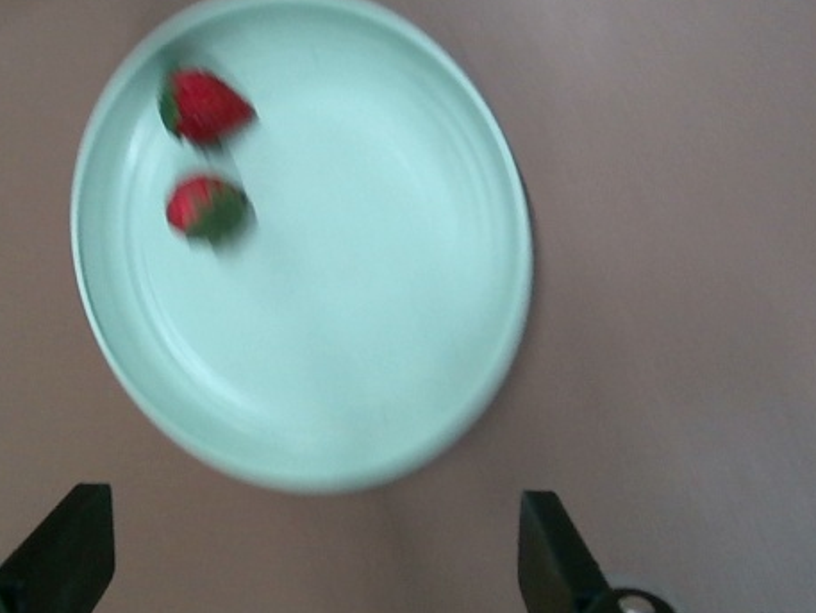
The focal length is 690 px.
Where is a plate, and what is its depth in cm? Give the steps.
Position in the image: (374, 422)
Opposite edges: (208, 1), (393, 477)
Size in the image = sqrt((393 - 208)**2 + (477 - 1)**2) = 511 px
Real size ~ 20.5 cm
Distance = focal length * real size / size in the image = 690 * 20.5 / 511 = 27.7 cm
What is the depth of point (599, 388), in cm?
27.3
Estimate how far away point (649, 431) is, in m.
0.269
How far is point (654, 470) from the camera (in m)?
0.270
